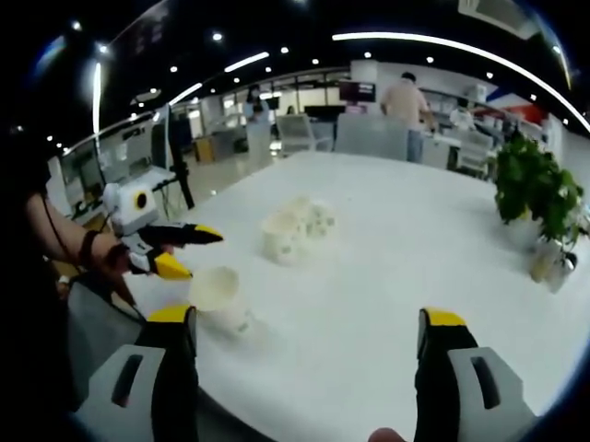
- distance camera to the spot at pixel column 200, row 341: 0.23 meters
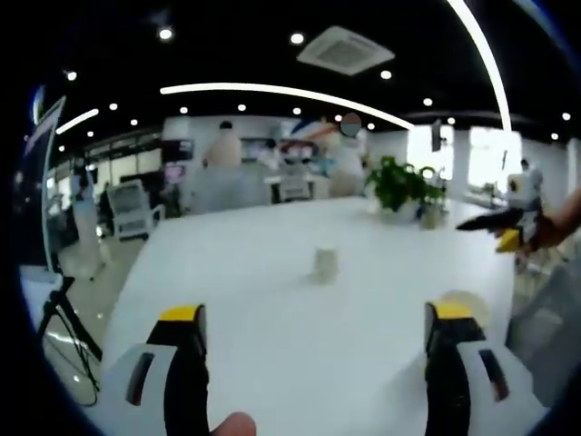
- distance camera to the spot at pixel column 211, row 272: 0.42 meters
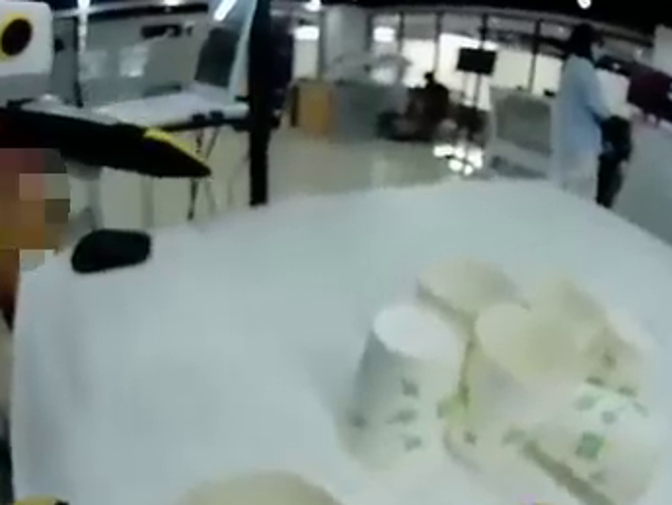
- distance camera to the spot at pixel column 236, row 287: 0.40 meters
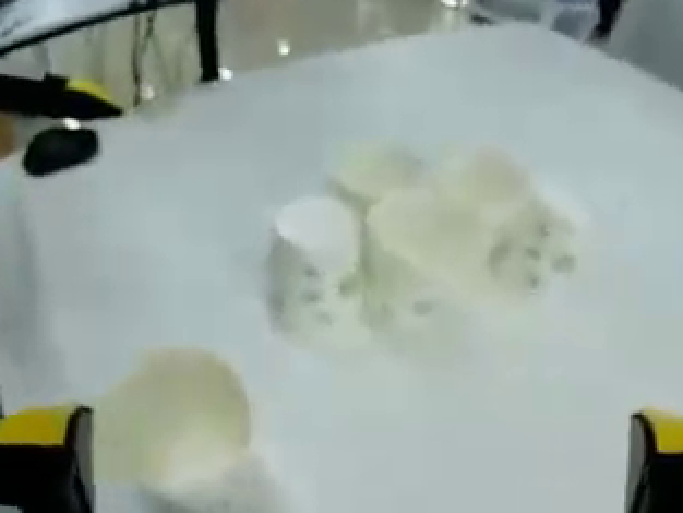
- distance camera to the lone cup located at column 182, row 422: 0.18 meters
